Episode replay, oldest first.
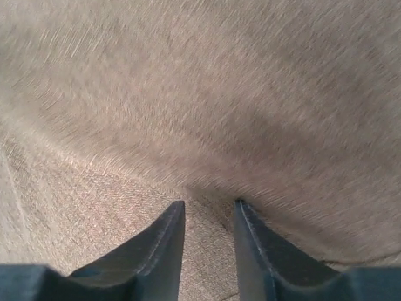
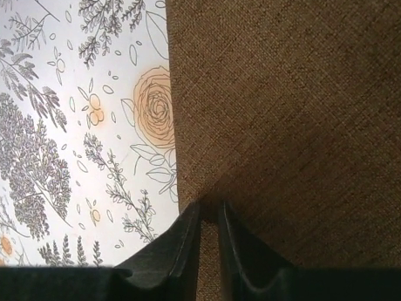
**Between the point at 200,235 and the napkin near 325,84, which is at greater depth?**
The point at 200,235 is the more distant one.

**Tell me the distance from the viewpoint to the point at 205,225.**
6.1 inches.

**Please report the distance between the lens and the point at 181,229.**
Maybe 4.3 inches.

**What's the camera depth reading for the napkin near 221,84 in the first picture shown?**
It's roughly 5.6 inches from the lens.

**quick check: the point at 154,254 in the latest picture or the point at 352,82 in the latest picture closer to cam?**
Pretty sure it's the point at 154,254 in the latest picture.

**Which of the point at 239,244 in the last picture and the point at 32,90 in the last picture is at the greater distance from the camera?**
The point at 32,90 in the last picture lies farther out.

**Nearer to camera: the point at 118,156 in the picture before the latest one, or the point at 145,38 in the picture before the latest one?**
It looks like the point at 145,38 in the picture before the latest one is nearer.

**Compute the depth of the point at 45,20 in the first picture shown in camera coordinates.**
7.2 inches from the camera.

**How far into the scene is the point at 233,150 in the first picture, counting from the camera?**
The point at 233,150 in the first picture sits about 5.8 inches away.

